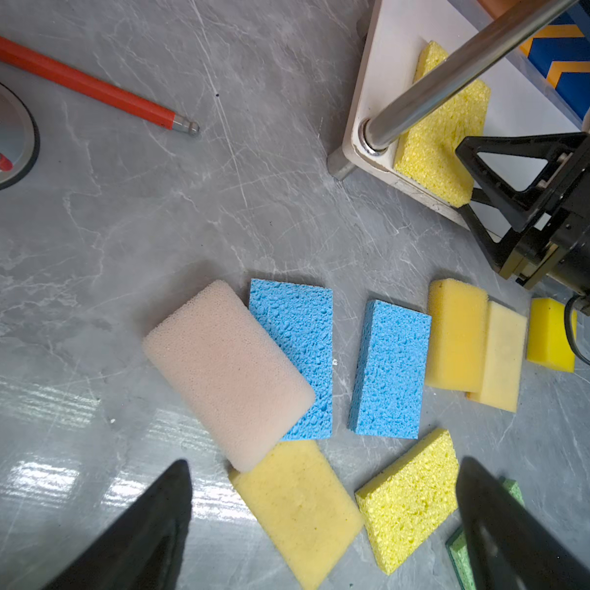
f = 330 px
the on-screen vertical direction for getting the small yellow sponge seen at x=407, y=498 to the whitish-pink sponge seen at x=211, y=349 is up
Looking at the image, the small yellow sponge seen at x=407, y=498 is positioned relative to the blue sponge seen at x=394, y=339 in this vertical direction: down.
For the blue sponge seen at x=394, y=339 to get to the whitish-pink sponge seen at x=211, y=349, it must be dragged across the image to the left.
